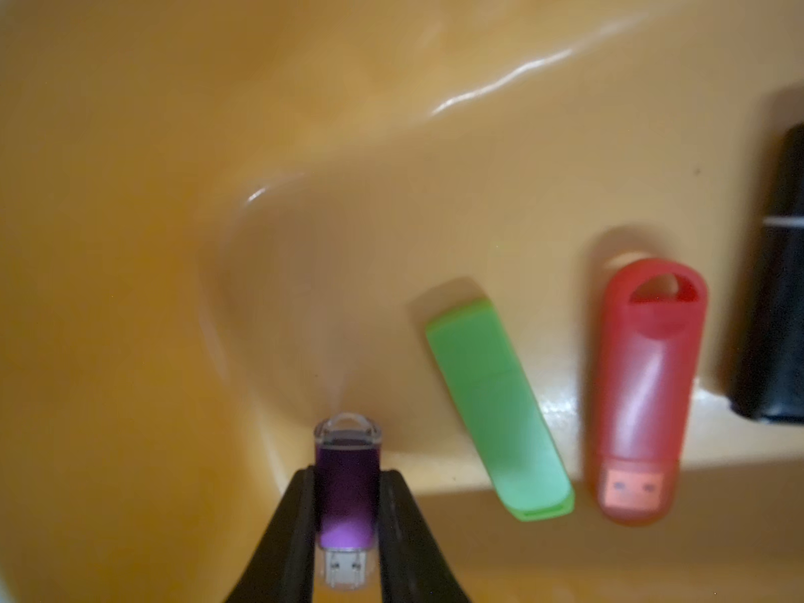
My fingers reach the red drive located at (652, 327) once I move 6 centimetres to the right, 5 centimetres up and 0 centimetres forward.
Seen from the gripper's frame, the fingertips reach the purple usb flash drive located at (347, 436) by moving 0 centimetres to the left, 2 centimetres up and 0 centimetres forward.
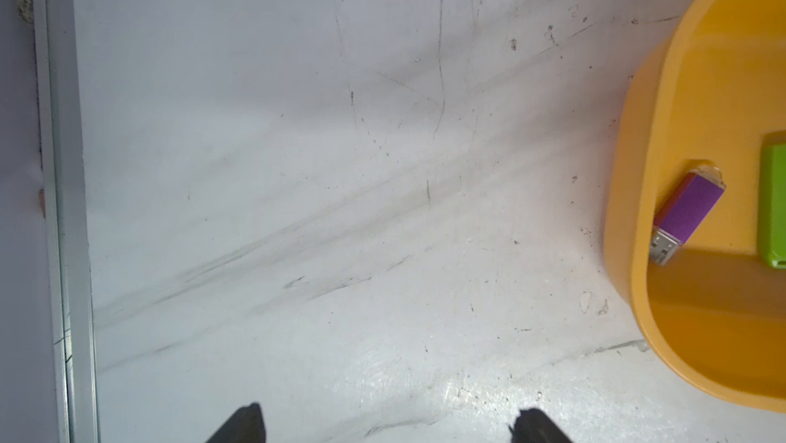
My fingers reach the purple usb flash drive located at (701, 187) once I move 16 centimetres to the right, 2 centimetres up and 11 centimetres forward.
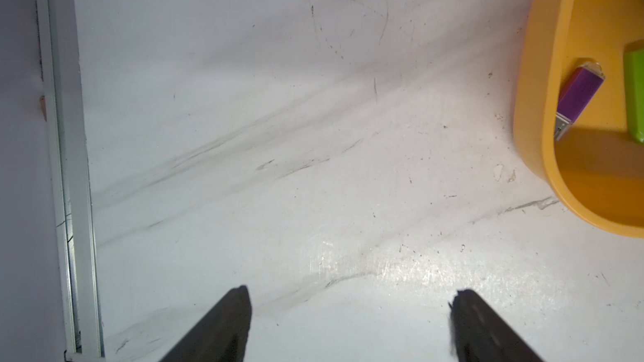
My fingers reach the purple usb flash drive once I move 15 centimetres to the right, 4 centimetres up and 12 centimetres forward.
